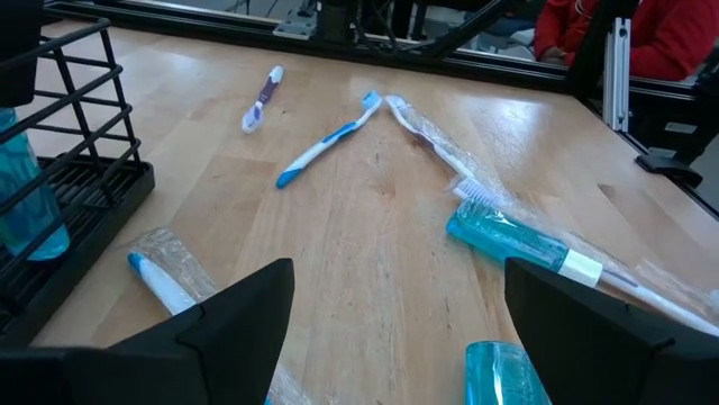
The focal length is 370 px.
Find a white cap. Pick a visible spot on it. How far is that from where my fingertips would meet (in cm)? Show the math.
Where the fingertips would meet: pixel (396, 269), depth: about 11.0 cm
White cap: pixel (580, 269), depth: about 20.6 cm
Ahead = object depth - fingertip depth = 20.6 - 11.0 = 9.6 cm
Right of the fingertips: about 11.4 cm
Down from the fingertips: about 1.7 cm
Distance = sqrt(ahead^2 + right^2 + down^2) = sqrt(9.6^2 + 11.4^2 + 1.7^2) = 15.0 cm
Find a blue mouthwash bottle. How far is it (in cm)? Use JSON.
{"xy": [480, 225], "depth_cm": 23.1}
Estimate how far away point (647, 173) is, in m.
0.358
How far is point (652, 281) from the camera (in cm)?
23.4
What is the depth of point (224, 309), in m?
0.072
